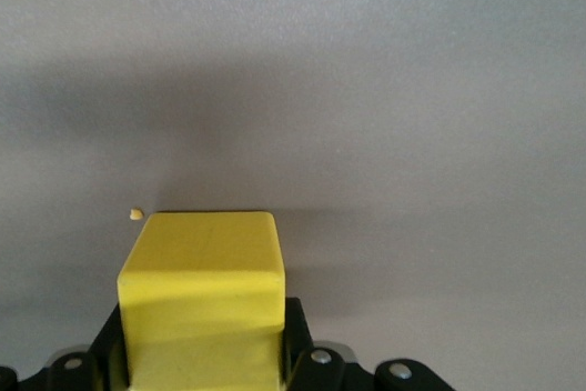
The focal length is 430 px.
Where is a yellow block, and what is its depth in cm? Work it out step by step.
Location: (201, 280)
Endpoints: (121, 311), (283, 311)
Size in pixels = 283 - 121 = 162 px
Real size ≈ 4.7 cm
Distance from the camera = focal length * real size / size in pixels = 430 * 4.7 / 162 = 12.5 cm
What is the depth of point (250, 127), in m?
0.154
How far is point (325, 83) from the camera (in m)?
0.148
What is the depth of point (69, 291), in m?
0.178
